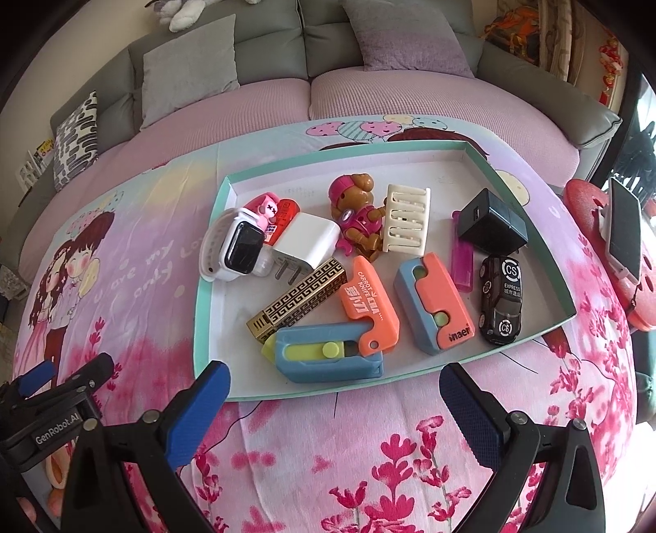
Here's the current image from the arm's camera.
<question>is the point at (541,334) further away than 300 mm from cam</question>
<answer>No.</answer>
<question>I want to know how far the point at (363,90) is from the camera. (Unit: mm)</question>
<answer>Approx. 435 mm.</answer>
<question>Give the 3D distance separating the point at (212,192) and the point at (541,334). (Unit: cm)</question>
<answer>Approx. 38.3 cm.</answer>
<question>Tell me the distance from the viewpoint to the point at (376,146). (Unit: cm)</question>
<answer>Approx. 24.4 cm.</answer>
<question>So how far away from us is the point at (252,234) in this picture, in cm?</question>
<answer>Approx. 17.7 cm.</answer>
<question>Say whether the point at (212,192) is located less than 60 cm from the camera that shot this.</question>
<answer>Yes.</answer>
